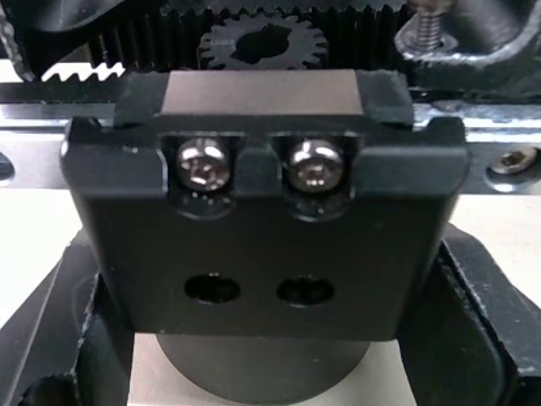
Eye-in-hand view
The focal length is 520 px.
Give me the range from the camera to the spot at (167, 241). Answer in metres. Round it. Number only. 0.06
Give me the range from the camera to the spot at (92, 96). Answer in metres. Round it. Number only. 0.06
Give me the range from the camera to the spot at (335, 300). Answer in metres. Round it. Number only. 0.06
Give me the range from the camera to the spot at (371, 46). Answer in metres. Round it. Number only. 0.07
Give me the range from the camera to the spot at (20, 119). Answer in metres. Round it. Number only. 0.06
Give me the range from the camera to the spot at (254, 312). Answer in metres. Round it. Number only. 0.06
